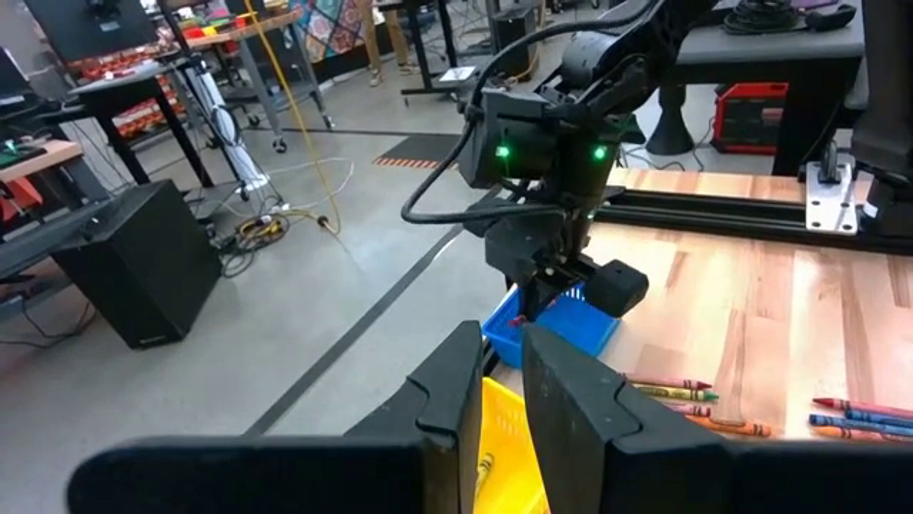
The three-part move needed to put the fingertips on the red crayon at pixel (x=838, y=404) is 32 cm right, 20 cm down and 24 cm forward.
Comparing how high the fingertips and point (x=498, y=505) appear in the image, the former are higher.
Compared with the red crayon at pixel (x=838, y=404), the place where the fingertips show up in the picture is higher.
